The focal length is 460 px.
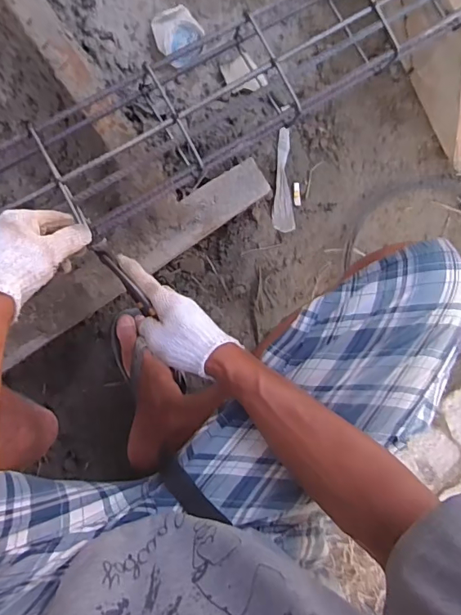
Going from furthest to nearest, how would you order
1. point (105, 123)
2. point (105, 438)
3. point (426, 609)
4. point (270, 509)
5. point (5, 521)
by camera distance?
point (105, 438), point (105, 123), point (270, 509), point (5, 521), point (426, 609)

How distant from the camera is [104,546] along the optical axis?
409 mm

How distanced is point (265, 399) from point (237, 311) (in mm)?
344

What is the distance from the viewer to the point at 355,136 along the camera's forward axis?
83.1 cm

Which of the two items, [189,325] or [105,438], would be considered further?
[105,438]

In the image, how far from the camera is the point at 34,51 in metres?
0.652

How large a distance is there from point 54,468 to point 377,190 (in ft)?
2.405

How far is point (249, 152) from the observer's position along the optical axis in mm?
786

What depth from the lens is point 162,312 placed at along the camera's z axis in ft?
1.753

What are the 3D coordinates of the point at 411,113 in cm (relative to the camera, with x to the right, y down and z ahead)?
(32.8, -35.1, 82.9)

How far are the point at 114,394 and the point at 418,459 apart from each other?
55.0cm

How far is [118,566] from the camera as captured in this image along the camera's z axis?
385 mm

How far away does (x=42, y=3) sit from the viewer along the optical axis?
63.3cm

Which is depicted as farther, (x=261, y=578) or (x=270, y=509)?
(x=270, y=509)

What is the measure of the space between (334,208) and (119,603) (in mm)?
680

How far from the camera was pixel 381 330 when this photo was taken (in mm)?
484

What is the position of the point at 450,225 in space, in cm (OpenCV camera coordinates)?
(41.2, -15.4, 85.6)

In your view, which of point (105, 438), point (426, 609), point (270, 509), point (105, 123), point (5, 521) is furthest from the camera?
point (105, 438)

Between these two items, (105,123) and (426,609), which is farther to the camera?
(105,123)

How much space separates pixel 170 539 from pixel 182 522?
0.018m

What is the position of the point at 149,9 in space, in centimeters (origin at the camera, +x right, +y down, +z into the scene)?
(-13.6, -50.2, 77.1)

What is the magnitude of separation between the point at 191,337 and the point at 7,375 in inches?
14.61

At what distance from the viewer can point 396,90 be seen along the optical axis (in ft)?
2.706
